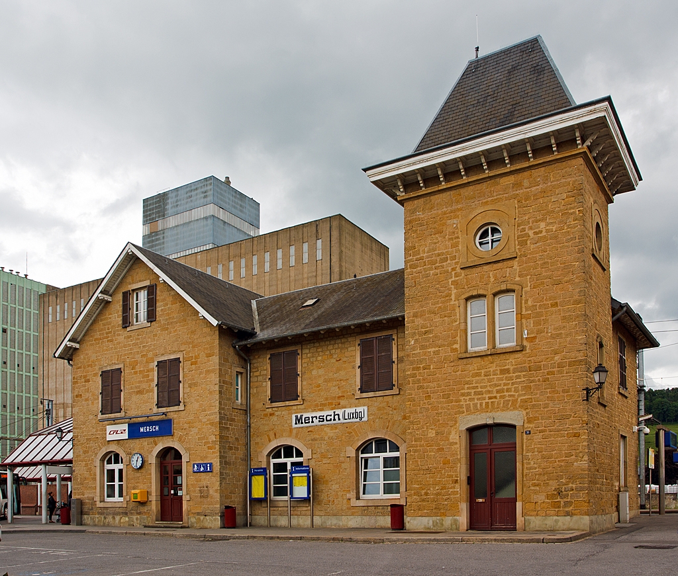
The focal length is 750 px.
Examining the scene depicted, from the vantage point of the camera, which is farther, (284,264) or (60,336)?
(60,336)

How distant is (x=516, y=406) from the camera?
57.3 ft

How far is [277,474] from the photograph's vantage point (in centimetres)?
2303

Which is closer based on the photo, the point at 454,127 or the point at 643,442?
the point at 454,127

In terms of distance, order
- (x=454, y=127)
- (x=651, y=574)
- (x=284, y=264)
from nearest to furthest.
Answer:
(x=651, y=574), (x=454, y=127), (x=284, y=264)

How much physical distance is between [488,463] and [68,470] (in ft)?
58.3

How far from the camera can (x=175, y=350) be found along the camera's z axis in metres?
24.0

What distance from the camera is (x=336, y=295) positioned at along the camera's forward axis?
82.9 feet

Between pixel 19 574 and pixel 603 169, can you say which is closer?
pixel 19 574

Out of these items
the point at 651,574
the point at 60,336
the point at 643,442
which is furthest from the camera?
the point at 60,336

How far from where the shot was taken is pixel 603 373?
54.2 ft

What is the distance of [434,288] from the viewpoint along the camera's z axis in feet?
63.1

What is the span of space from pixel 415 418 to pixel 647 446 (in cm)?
4400

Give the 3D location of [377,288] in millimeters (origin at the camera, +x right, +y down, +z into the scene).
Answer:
(1210, 21, 23984)

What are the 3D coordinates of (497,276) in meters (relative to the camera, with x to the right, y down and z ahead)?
(3.85, -0.29, 18.33)

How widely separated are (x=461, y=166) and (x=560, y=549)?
956 cm

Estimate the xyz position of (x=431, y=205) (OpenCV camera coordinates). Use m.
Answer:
(2.42, -2.17, 19.77)

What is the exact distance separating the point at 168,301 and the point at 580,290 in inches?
525

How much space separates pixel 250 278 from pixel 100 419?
139 ft

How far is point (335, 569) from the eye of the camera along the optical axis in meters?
11.9

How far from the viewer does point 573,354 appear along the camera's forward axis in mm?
16891

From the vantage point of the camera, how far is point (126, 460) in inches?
970

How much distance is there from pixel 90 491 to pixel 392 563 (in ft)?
52.8
